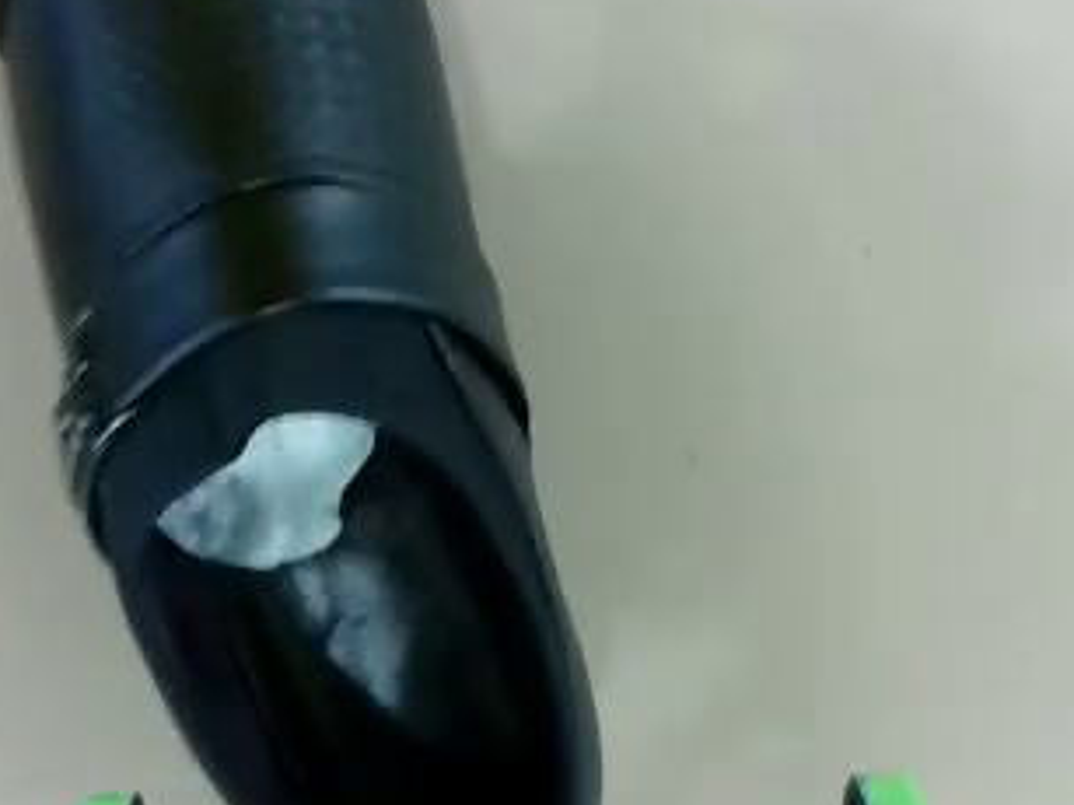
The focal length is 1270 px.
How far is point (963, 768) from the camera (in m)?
0.304
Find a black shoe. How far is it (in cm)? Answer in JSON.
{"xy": [295, 407], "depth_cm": 17.8}
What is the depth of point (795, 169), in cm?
26.5
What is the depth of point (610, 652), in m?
0.293
